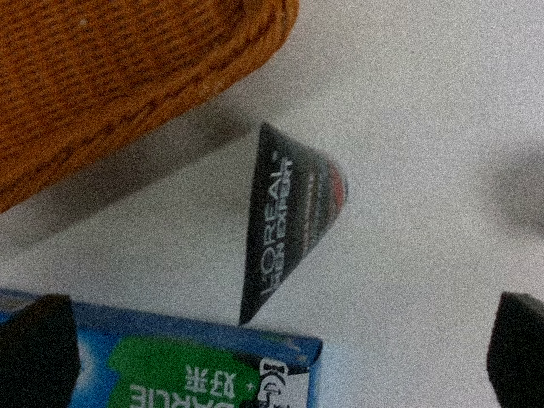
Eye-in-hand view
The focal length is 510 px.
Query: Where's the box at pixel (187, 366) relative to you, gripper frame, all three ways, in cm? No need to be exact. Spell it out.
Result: Left: five centimetres, down: thirteen centimetres and forward: fourteen centimetres.
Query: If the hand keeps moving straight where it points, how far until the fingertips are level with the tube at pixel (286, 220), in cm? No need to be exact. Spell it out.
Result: Nine centimetres.
